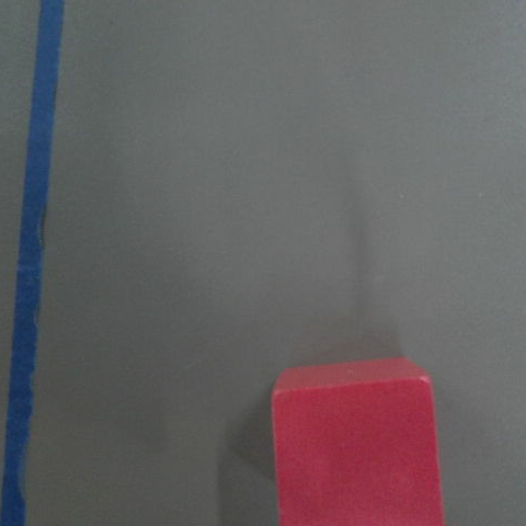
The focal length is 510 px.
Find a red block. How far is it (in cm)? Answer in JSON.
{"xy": [355, 441], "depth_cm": 14.8}
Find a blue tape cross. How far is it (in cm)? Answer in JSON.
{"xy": [24, 344], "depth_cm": 20.0}
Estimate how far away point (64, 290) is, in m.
0.202
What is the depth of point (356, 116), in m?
0.209
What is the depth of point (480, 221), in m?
0.207
